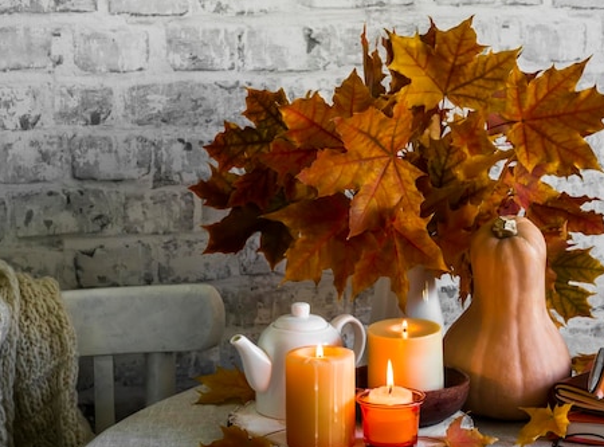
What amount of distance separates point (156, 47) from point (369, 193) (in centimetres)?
59

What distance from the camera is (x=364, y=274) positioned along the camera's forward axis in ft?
3.65

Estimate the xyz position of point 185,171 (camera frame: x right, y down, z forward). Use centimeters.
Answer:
(-19, -8, 156)

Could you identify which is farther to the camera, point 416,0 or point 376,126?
point 416,0

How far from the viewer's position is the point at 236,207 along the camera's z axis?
4.26 ft

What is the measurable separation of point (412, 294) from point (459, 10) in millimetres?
587

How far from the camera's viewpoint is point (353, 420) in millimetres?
1051

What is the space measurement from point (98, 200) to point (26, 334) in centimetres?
31

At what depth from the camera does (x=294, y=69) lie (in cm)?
157

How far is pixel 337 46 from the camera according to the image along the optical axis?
1.57 metres

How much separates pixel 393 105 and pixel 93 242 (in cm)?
62

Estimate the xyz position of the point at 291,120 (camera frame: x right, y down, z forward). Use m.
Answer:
(-0.01, -0.12, 1.11)

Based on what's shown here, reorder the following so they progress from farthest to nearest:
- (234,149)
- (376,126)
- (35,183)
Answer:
(35,183) > (234,149) > (376,126)

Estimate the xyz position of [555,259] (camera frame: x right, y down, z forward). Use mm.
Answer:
(343, 49, 1305)

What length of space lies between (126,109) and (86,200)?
16 centimetres

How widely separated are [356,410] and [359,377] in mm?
47

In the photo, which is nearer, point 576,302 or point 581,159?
point 581,159

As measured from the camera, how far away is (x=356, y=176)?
1071 mm

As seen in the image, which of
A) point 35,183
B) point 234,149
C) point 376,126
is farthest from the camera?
point 35,183

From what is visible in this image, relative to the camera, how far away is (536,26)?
1621mm

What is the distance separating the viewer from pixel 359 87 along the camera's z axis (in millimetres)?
1128

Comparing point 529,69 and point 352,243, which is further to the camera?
point 529,69

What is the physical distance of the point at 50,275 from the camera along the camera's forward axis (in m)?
1.54
